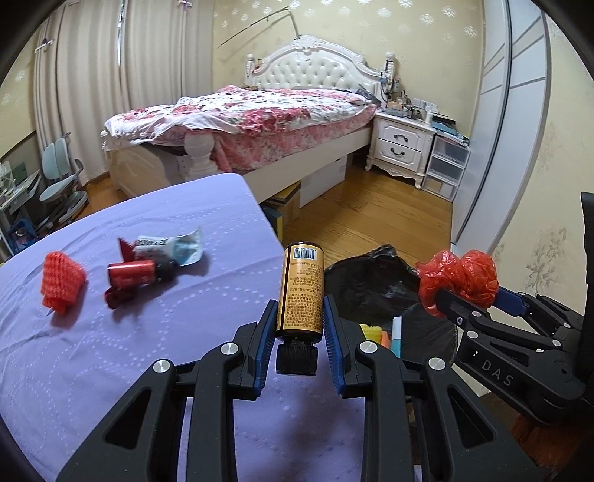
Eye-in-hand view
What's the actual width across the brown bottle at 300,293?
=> 2.2 cm
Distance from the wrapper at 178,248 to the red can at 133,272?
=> 5.4 cm
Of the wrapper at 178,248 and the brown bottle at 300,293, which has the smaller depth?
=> The brown bottle
